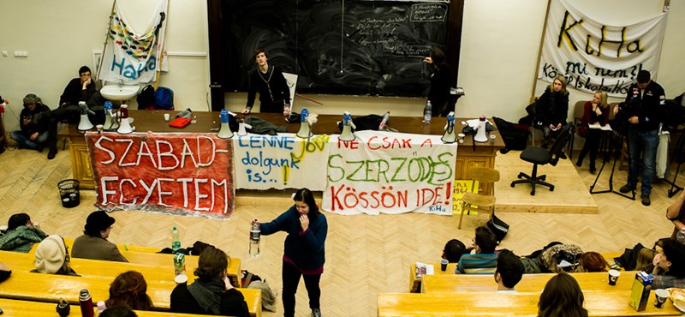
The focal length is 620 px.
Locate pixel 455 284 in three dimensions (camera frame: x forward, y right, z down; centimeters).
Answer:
(462, 84, 94)

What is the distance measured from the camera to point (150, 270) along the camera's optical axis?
15.1 feet

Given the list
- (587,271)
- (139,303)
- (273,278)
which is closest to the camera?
(139,303)

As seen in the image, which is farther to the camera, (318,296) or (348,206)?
(348,206)

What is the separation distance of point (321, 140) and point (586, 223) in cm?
326

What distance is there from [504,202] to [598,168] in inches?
84.1

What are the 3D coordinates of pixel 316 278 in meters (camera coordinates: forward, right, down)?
(4.93, -0.21, 0.95)

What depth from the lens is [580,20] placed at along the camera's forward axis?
347 inches

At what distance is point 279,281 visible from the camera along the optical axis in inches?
233

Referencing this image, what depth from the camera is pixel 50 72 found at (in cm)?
920

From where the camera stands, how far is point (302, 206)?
4539 millimetres

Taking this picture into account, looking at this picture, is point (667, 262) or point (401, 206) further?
point (401, 206)

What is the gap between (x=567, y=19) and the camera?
8828mm

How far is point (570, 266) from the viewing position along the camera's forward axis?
16.7ft

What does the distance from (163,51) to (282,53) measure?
178 centimetres

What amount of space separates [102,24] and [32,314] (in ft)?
20.3

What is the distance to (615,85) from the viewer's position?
9062mm

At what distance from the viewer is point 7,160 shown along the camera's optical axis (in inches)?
339

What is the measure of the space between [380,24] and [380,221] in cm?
315

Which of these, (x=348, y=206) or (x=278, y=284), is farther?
(x=348, y=206)

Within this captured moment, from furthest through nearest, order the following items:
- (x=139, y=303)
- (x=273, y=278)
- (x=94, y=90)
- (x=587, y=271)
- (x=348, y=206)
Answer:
1. (x=94, y=90)
2. (x=348, y=206)
3. (x=273, y=278)
4. (x=587, y=271)
5. (x=139, y=303)

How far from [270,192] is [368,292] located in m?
2.16

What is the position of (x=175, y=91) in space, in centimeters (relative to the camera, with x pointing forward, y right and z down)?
(938, -254, -102)
